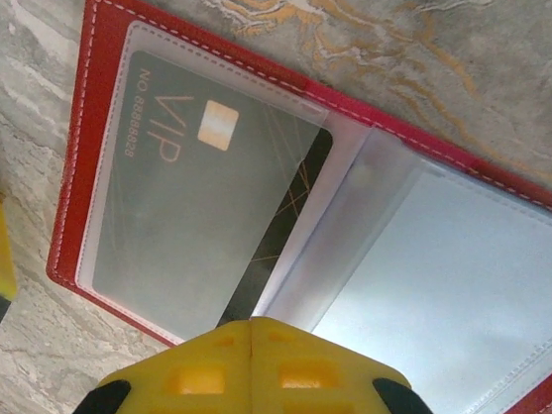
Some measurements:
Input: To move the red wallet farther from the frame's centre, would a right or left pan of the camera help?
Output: right
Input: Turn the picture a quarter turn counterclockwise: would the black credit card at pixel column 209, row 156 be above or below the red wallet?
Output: above
